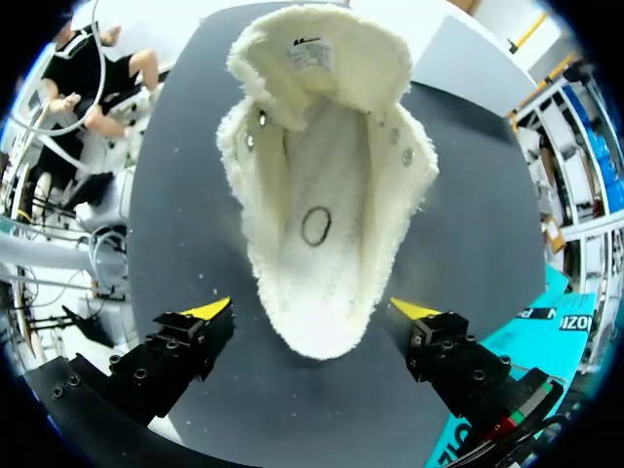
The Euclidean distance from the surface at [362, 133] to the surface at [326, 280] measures 0.141 meters.
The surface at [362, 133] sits 0.181 meters from the camera.
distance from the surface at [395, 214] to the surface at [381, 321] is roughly 0.110 meters
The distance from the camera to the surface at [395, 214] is 0.102 meters.
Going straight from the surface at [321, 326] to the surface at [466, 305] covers 0.172 meters.
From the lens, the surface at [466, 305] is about 0.174 meters away.
